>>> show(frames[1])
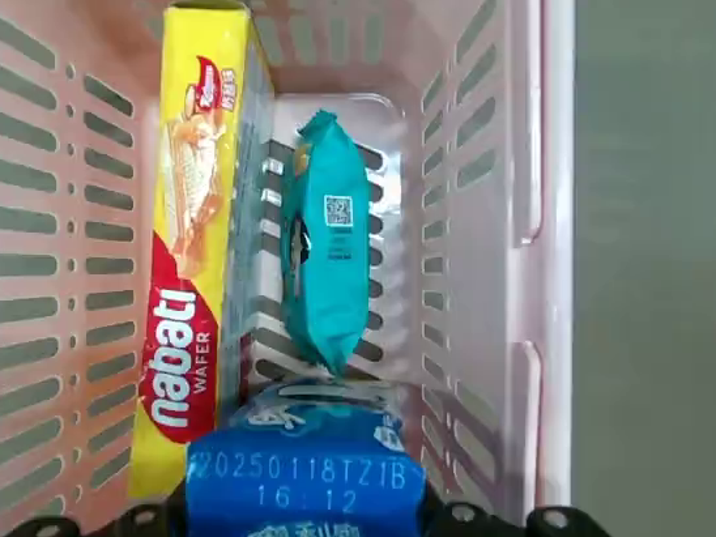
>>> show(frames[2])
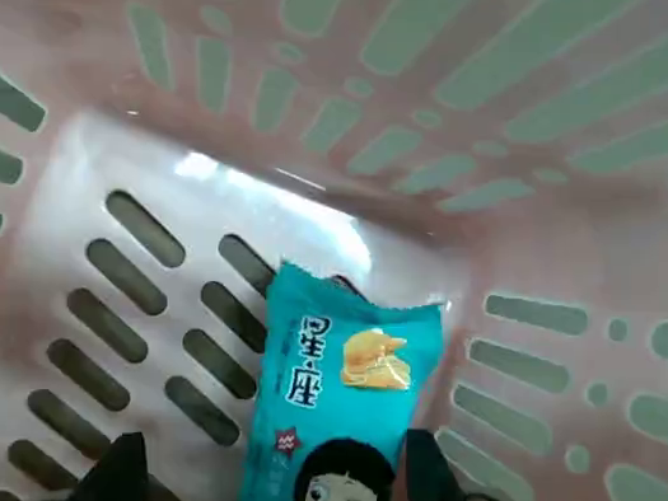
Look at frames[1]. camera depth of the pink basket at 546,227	14.1 cm
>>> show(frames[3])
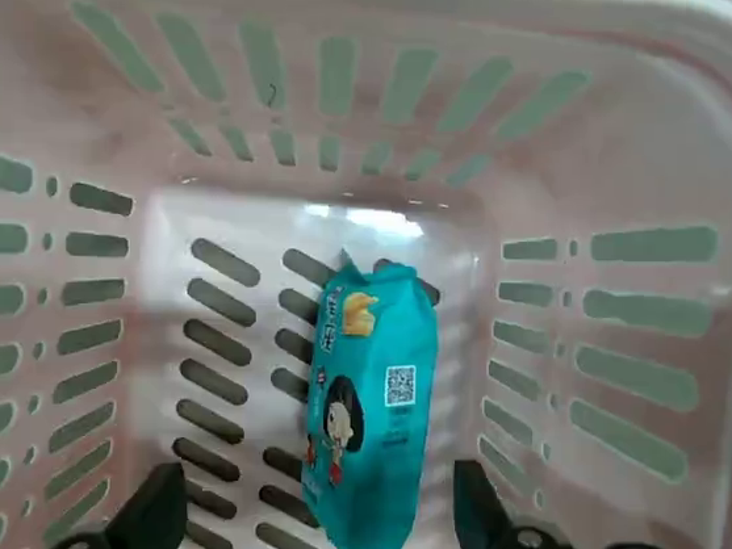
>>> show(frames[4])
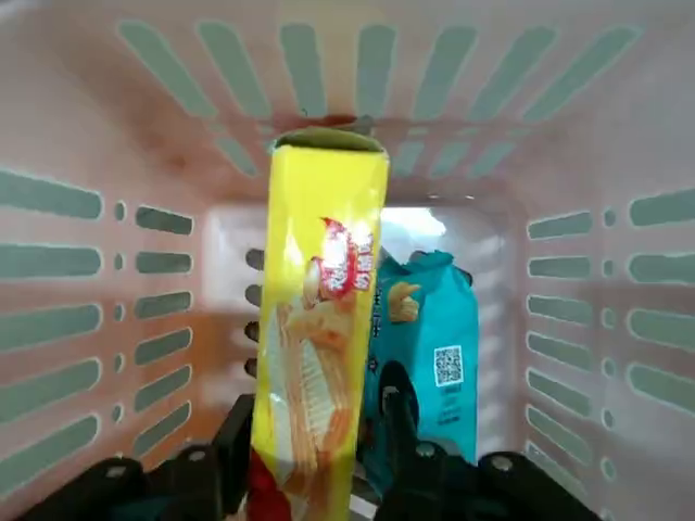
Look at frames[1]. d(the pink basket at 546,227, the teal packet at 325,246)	12.1 cm
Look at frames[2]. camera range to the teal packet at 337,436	15.4 cm
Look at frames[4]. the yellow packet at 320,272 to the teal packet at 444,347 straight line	8.1 cm
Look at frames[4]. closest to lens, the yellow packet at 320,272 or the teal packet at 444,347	the yellow packet
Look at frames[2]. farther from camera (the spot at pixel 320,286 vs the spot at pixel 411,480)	the spot at pixel 320,286
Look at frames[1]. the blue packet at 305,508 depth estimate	11.5 cm
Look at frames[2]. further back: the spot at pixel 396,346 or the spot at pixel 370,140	the spot at pixel 396,346
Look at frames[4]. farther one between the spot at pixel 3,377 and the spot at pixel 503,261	the spot at pixel 503,261
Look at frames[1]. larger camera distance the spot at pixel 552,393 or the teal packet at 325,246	the teal packet at 325,246
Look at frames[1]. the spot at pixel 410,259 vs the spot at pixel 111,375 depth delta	4.0 cm
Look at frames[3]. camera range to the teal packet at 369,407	18.3 cm
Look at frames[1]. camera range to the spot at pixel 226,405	21.3 cm
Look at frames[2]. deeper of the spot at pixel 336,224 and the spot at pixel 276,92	the spot at pixel 336,224
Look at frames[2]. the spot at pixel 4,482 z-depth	15.9 cm
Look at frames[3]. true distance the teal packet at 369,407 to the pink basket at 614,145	11.5 cm
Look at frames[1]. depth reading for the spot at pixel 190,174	19.1 cm
